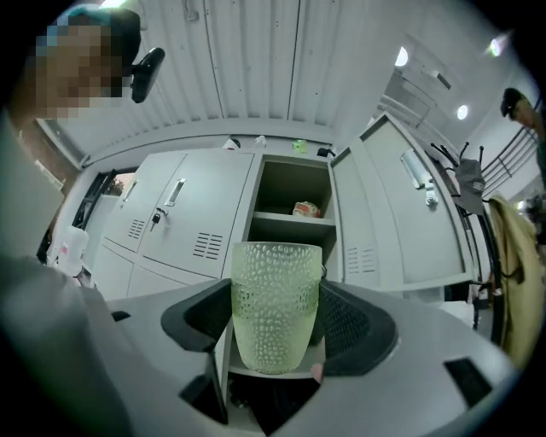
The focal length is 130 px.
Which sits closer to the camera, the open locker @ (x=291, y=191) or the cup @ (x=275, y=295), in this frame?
the cup
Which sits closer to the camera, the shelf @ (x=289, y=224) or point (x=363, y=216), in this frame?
point (x=363, y=216)
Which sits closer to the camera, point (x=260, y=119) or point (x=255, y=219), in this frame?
point (x=255, y=219)
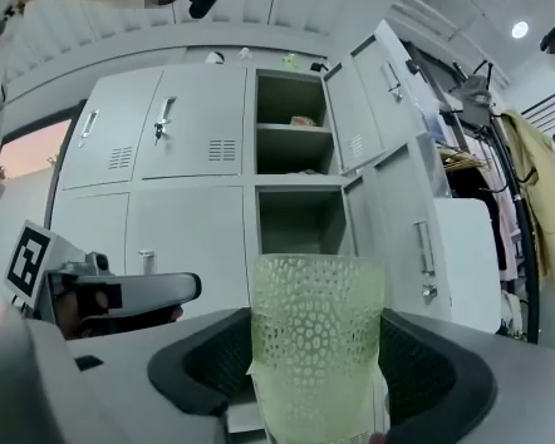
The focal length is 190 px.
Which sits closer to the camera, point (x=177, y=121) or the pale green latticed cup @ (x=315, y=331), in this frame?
the pale green latticed cup @ (x=315, y=331)
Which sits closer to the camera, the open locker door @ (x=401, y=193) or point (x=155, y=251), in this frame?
the open locker door @ (x=401, y=193)
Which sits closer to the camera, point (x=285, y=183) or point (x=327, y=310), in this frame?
point (x=327, y=310)
